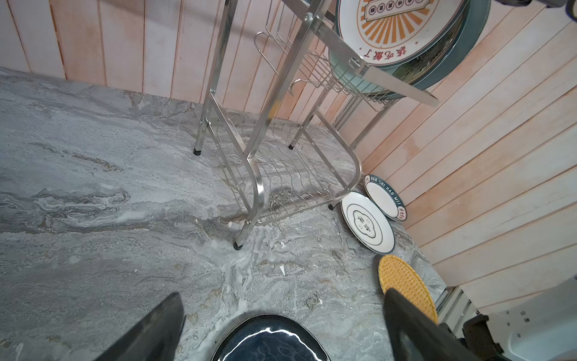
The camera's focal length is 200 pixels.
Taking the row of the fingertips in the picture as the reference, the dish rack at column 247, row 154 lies above it.
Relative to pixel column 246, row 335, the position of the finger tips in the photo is higher.
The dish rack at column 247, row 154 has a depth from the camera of 29.9 centimetres.
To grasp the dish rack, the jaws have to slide left.
